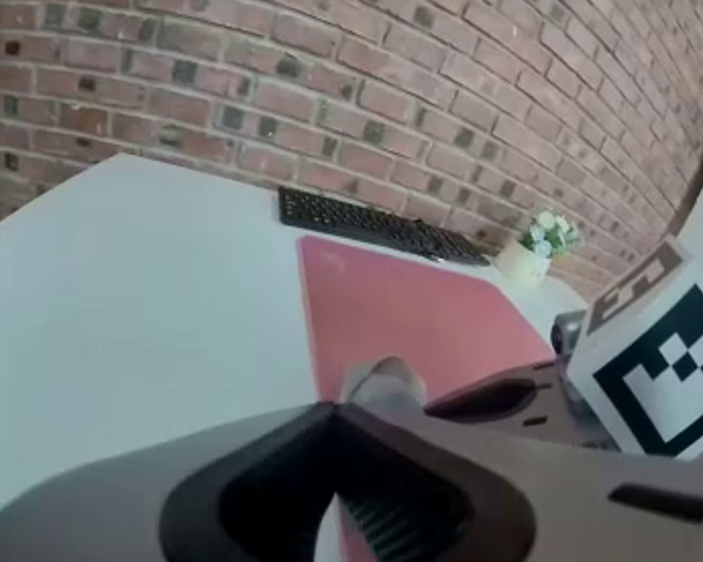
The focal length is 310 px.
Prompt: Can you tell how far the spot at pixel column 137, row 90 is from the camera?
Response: About 401 millimeters.

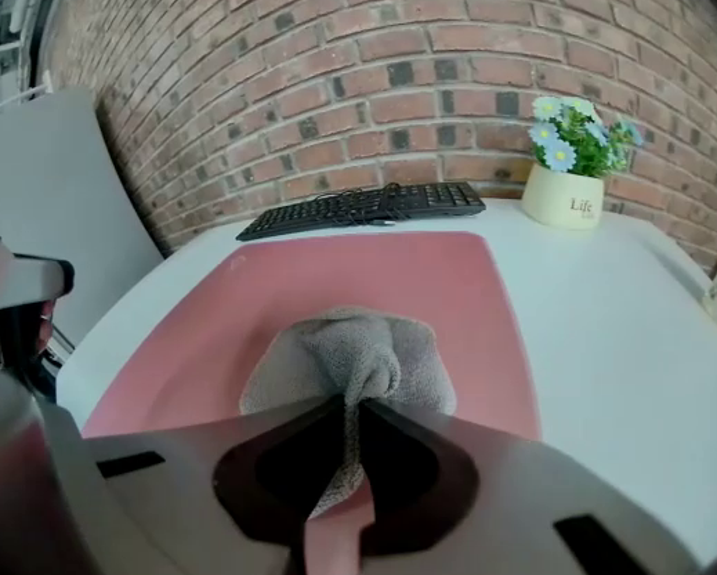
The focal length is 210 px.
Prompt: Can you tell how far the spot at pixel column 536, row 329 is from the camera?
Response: About 125 millimeters.

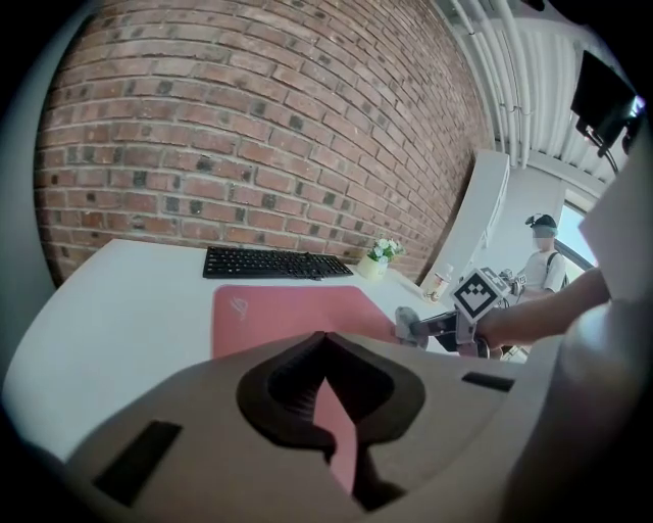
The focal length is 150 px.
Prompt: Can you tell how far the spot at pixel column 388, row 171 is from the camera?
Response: About 560 millimeters.

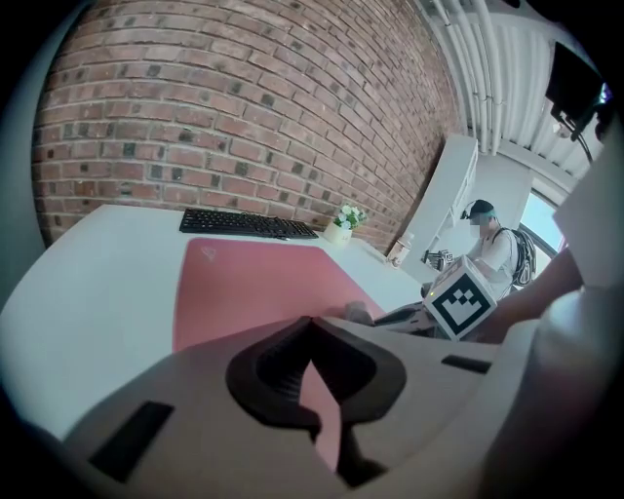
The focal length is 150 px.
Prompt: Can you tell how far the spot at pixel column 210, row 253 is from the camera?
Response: About 273 millimeters.

